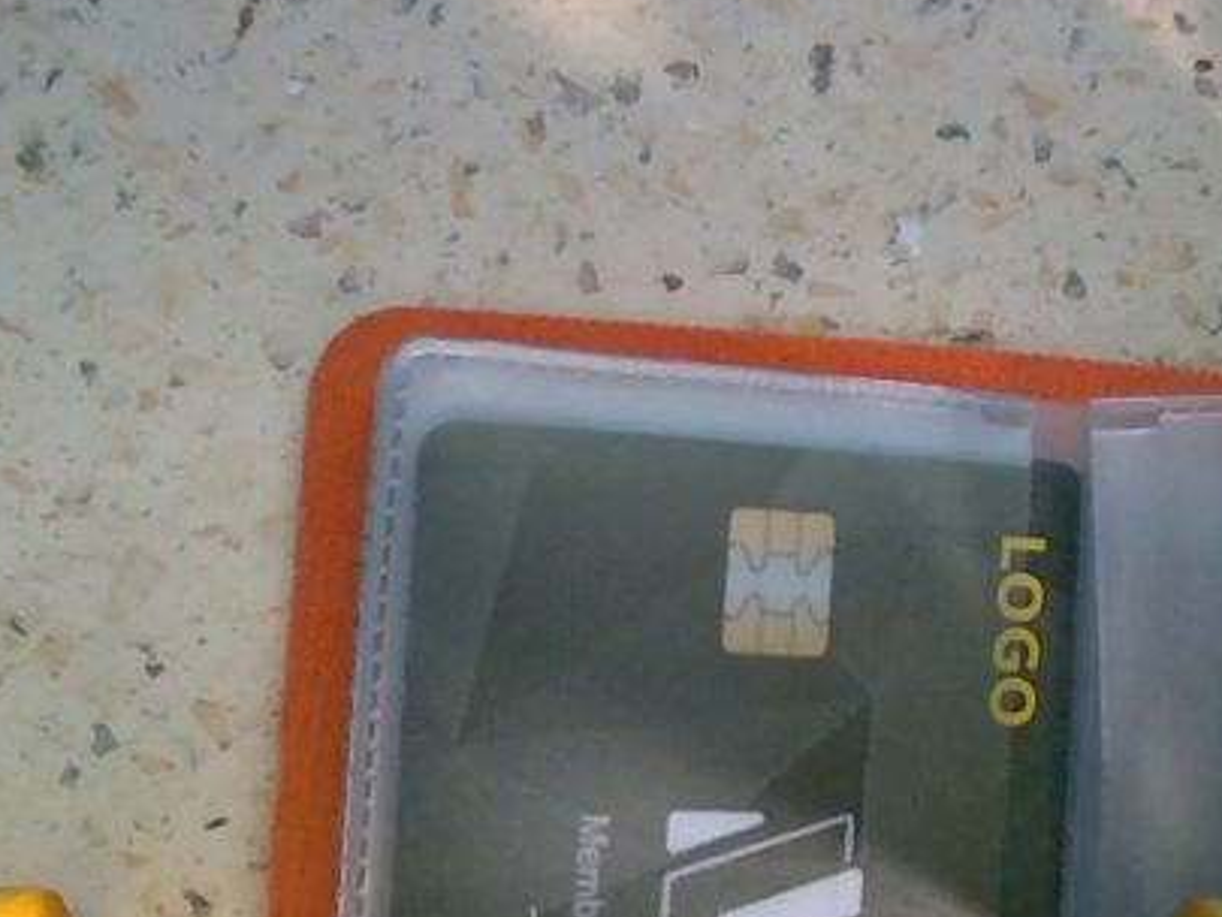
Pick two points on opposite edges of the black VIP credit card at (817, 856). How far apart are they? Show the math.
Physical size ≈ 5.3 cm
Endpoints: (393, 836), (1053, 868)
Size in the image = sqrt((1053 - 393)^2 + (868 - 836)^2) = 661 px
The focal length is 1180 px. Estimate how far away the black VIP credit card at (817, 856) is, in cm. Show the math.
Distance = focal length * physical size / size in the image = 1180 * 5.3 / 661 = 9.5 cm
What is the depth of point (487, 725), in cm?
9.1
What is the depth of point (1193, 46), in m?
0.105
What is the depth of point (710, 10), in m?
0.100
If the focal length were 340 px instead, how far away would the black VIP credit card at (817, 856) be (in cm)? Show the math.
Distance = focal length * physical size / size in the image = 340 * 5.3 / 661 = 2.7 cm
